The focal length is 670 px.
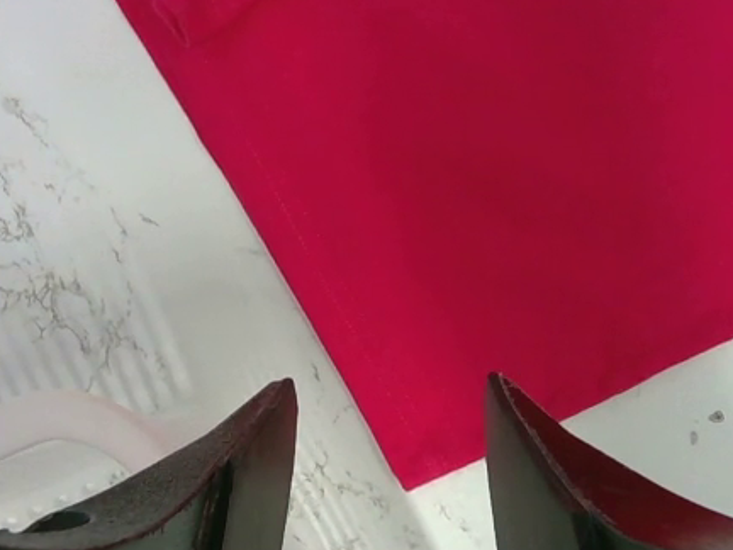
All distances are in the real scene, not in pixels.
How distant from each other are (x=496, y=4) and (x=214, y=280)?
5.93 inches

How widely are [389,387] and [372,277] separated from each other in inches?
1.78

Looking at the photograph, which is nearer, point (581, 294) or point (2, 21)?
point (581, 294)

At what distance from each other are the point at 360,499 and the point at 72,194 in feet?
0.575

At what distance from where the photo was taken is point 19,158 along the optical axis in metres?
0.284

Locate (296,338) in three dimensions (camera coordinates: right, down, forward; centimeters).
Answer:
(-2.8, 2.6, 27.2)

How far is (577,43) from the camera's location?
23.4 cm

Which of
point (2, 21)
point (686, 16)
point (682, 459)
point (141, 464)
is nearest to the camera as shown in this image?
point (141, 464)

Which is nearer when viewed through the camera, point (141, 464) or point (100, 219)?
point (141, 464)

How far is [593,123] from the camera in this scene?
23.7cm

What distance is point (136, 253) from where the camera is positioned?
28.0 centimetres

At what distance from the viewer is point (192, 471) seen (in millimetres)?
91

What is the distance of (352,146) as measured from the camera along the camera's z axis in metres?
0.255

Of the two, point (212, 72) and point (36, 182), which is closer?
point (212, 72)

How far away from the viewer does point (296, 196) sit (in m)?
0.262

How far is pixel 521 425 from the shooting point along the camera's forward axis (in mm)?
111

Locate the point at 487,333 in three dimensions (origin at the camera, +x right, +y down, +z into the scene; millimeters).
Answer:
(47, 23, 255)

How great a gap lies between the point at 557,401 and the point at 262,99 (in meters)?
0.162

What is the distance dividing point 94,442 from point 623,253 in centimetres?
18.6

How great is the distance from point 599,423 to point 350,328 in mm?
105

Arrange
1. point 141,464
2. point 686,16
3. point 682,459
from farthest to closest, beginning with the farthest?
point 682,459 → point 686,16 → point 141,464

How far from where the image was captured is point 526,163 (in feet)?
0.799

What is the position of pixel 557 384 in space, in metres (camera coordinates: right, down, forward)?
(0.074, 0.042, 0.253)
